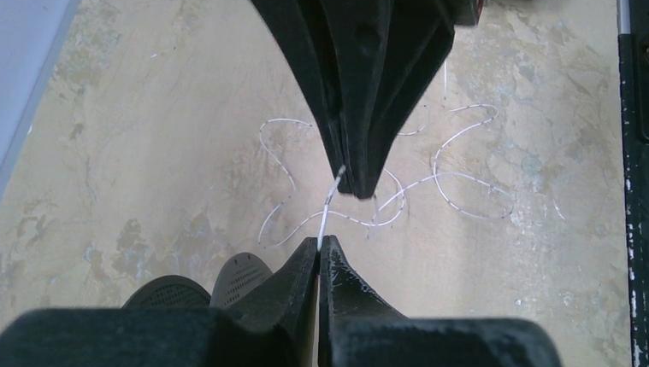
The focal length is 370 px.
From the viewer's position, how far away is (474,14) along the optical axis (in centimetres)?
13.3

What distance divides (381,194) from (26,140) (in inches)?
18.04

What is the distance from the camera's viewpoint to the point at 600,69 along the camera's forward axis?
0.387 meters

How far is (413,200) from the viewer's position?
383mm

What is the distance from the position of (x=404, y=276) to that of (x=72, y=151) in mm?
428

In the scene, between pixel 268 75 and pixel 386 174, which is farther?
pixel 268 75

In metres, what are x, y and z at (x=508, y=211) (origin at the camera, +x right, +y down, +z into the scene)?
(0.187, 0.028, 0.364)

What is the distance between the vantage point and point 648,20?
38.5 cm

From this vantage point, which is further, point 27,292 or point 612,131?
point 27,292

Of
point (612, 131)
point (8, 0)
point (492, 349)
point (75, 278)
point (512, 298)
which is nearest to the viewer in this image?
point (492, 349)

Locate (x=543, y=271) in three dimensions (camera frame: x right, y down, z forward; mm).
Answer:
(212, 86, 344)

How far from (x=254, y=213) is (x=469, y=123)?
0.256m

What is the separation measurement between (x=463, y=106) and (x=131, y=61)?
426mm

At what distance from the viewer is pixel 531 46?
40.8 cm

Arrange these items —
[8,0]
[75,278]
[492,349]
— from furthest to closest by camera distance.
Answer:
[8,0] > [75,278] > [492,349]

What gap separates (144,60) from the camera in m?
0.488

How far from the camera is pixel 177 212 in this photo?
1.386ft

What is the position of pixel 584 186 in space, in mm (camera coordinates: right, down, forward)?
(264, 3, 359)

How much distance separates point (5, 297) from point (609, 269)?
63.9 cm

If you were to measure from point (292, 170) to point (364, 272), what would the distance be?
0.448 ft

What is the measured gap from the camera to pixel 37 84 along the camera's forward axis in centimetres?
50.8

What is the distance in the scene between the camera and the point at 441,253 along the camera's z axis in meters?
0.364

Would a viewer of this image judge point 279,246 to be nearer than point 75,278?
Yes
